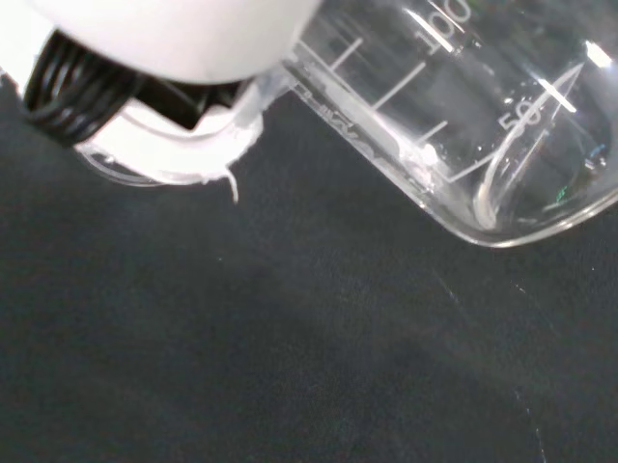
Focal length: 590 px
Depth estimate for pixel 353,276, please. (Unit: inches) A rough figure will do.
10 inches

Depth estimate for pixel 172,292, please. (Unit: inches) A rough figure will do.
9 inches

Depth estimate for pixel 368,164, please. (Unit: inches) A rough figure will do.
11 inches

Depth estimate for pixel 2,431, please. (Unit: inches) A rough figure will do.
8 inches

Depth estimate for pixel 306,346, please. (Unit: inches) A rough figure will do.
9 inches

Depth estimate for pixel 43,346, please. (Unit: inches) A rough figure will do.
8 inches

